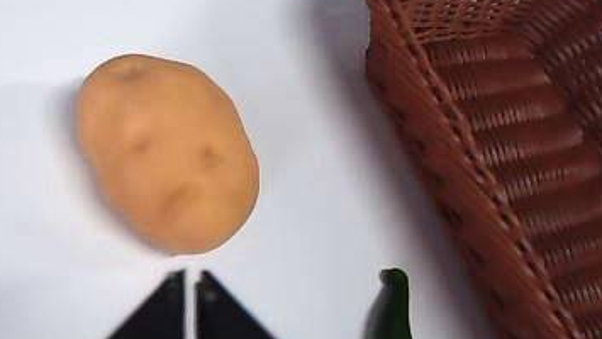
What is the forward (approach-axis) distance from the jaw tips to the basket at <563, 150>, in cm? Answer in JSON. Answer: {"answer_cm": 30.1}
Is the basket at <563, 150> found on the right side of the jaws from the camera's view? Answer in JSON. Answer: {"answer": true}
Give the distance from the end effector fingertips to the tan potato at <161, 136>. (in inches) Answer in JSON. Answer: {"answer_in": 7.0}
